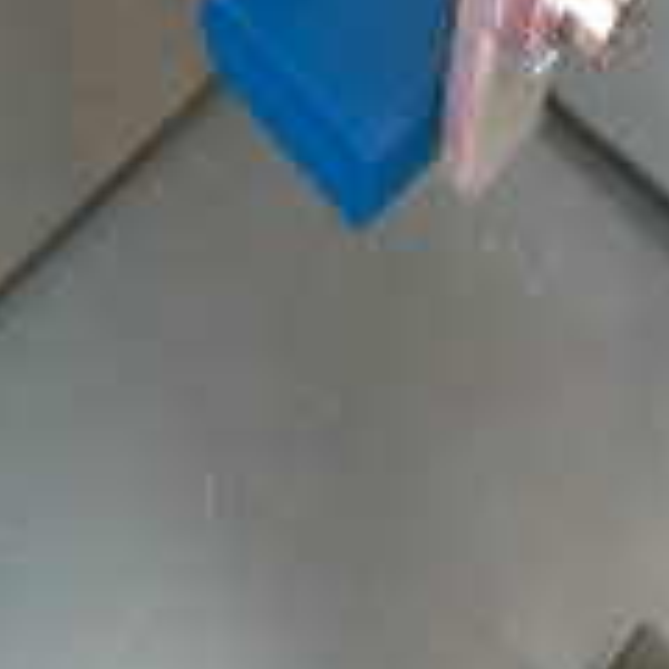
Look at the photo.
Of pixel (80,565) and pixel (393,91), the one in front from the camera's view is pixel (393,91).
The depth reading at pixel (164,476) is 287 mm.
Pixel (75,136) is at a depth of 304 mm.
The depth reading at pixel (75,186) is 307 mm.
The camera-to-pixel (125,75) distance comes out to 311 mm.
